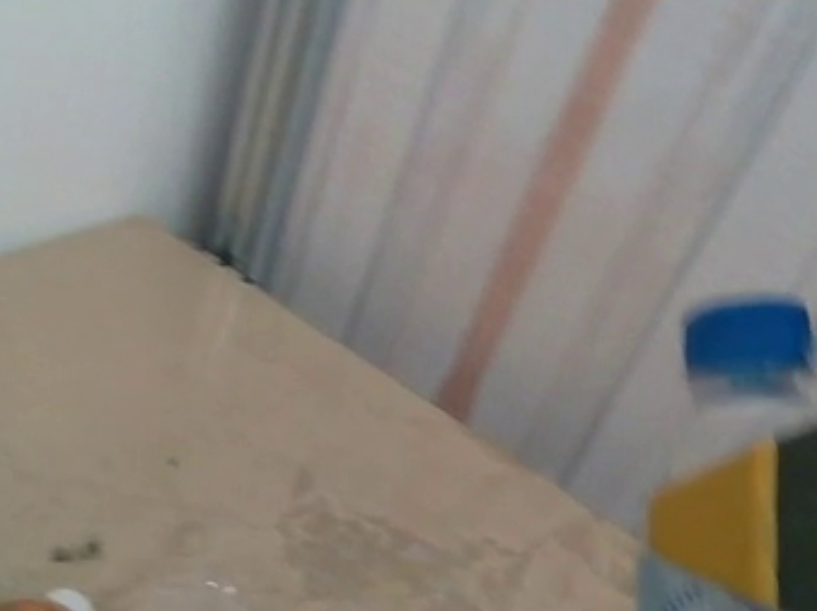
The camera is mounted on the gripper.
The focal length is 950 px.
Not the length, the width: how wide is the blue cap at (738, 336) in meters? Use a full sentence.
Answer: Side to side, the width of the blue cap at (738, 336) is about 0.020 m.
What's the distance from my viewpoint to the blue cap at (738, 336) in meters? Use a full sentence.
Answer: The estimated depth of the blue cap at (738, 336) from the camera is 0.240 m.
So how long's the blue cap at (738, 336) in meters? Use a full sentence.
Answer: Tip to tip, the blue cap at (738, 336) measures about 0.031 m.
